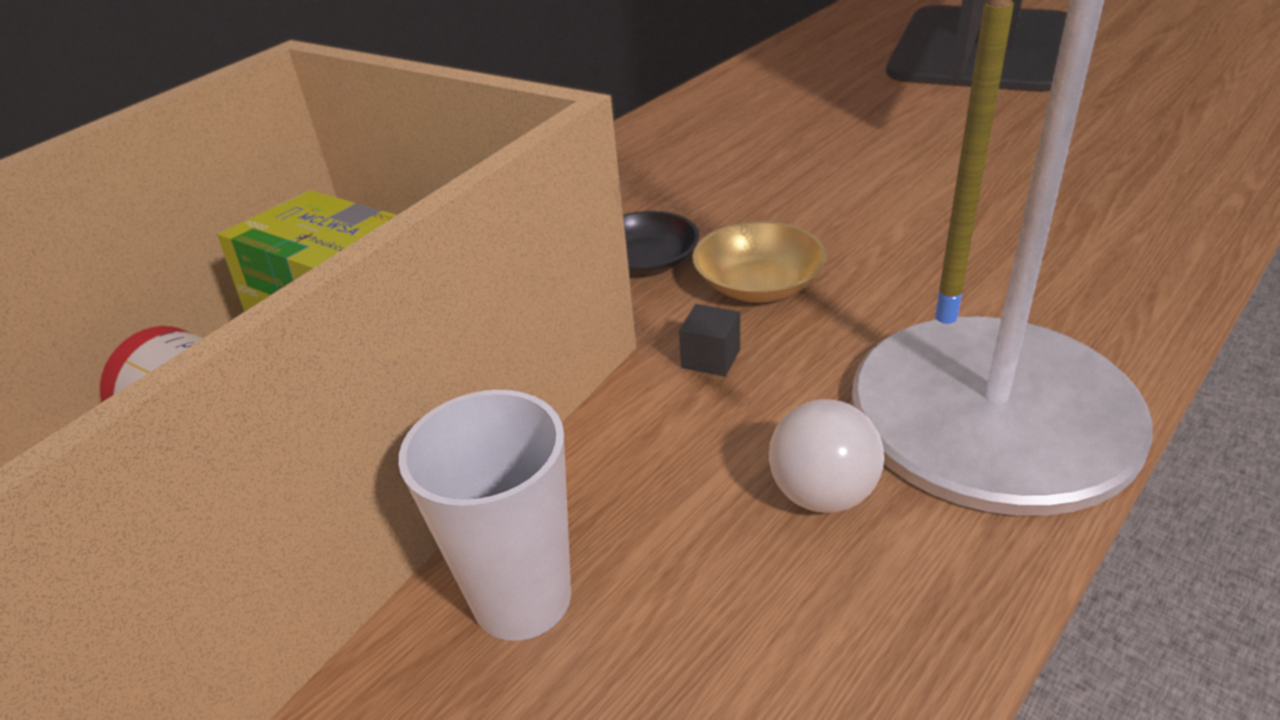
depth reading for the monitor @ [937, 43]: 93.1cm.
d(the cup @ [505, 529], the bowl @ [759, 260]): 34.9cm.
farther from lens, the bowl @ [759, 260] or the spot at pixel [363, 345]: The bowl @ [759, 260].
